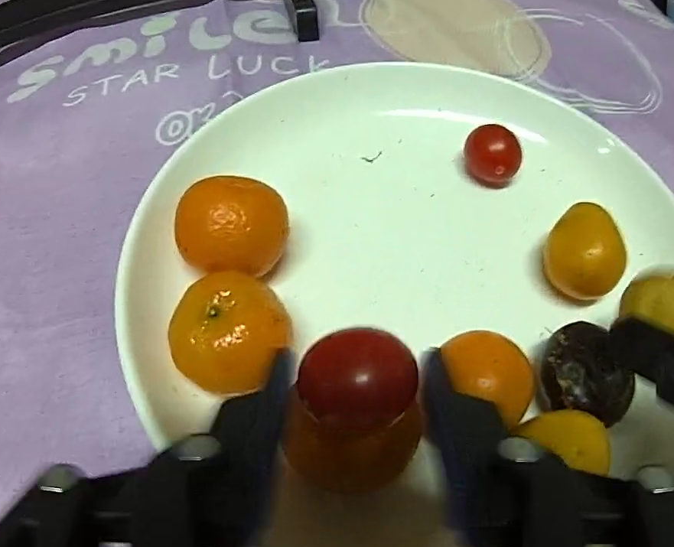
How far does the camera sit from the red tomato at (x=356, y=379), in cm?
10.5 centimeters
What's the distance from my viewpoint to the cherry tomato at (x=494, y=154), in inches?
8.4 inches
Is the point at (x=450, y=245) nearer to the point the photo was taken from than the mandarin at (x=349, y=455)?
No
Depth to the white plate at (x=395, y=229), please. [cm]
21.6 centimeters
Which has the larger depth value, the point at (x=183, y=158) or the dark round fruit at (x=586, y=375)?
The point at (x=183, y=158)
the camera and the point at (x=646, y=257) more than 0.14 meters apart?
Yes
